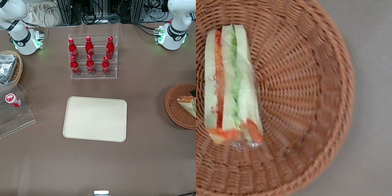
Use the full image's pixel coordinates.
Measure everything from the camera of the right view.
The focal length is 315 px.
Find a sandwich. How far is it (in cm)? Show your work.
Location: (232, 87)
Edge pixels: (204, 85), (255, 85)
Apparent size = 255 − 204 = 51 px
Actual size ≈ 5.7 cm
Distance from the camera = focal length × actual size ÷ apparent size = 315 × 5.7 ÷ 51 = 35.2 cm
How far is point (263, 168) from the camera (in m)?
0.421
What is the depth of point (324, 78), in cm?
39.7
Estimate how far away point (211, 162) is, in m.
0.419
